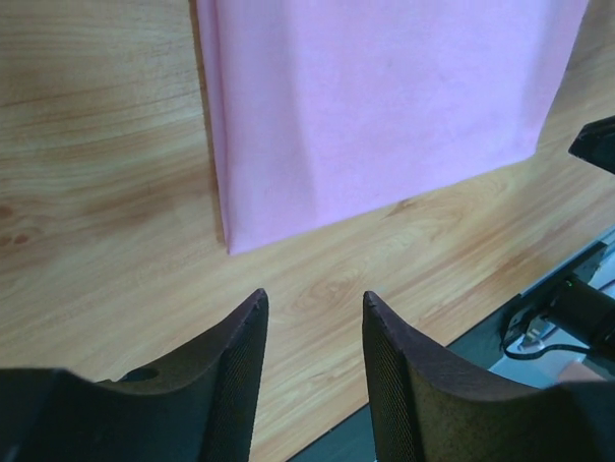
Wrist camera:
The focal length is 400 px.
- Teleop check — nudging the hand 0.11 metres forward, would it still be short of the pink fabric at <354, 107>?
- no
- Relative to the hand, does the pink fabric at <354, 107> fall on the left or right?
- right
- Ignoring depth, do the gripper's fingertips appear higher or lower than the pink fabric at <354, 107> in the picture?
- lower
